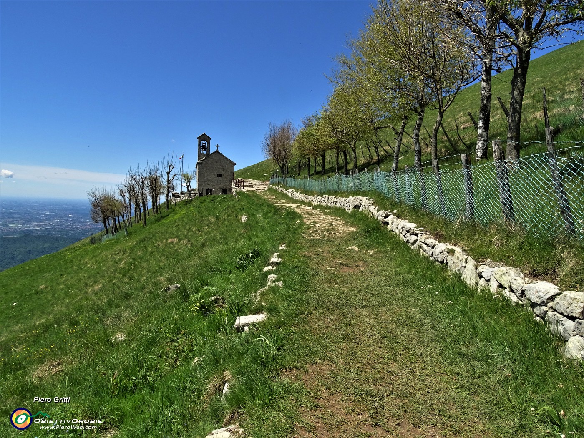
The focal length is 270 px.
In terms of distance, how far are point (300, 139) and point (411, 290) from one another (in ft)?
116

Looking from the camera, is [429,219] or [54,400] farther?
[429,219]

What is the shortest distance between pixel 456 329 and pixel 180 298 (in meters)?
6.94

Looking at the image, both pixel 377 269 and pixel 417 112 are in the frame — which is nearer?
pixel 377 269

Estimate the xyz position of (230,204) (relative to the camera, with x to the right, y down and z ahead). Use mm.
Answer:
(-6298, -1463, 27391)

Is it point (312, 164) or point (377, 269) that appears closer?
point (377, 269)

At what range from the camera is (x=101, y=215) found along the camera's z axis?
53.9 m

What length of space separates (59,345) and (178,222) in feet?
68.3

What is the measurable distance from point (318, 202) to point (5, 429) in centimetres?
1898

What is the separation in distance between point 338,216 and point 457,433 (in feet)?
41.9

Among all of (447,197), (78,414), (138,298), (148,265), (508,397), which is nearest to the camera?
(508,397)

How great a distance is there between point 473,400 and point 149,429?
3756 mm

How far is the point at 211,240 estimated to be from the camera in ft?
56.9

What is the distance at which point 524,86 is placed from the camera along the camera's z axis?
269 inches

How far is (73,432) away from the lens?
3639 millimetres

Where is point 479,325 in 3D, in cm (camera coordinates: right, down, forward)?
(267, 152, 384)

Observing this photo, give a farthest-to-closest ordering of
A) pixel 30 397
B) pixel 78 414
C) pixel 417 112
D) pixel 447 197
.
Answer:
pixel 417 112
pixel 447 197
pixel 30 397
pixel 78 414

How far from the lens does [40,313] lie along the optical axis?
56.0 ft

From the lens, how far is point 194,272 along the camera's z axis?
10227 millimetres

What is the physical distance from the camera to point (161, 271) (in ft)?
48.0

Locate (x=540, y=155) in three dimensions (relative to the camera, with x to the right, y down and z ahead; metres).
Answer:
(4.35, -1.11, 4.72)

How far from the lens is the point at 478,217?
6418 millimetres

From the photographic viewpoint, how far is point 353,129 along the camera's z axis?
2250 centimetres
